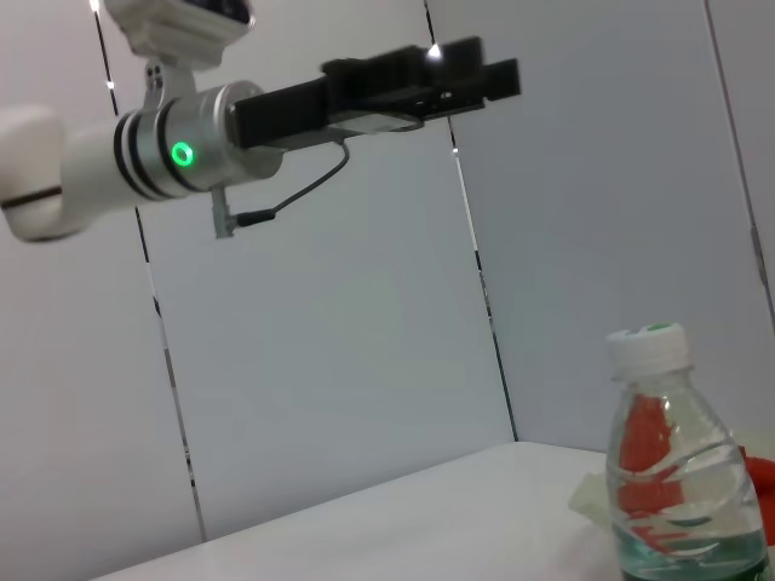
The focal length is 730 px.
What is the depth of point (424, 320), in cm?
93.9
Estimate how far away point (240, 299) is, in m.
0.854
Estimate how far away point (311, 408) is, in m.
0.876
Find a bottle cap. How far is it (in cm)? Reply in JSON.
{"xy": [655, 350], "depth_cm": 29.4}
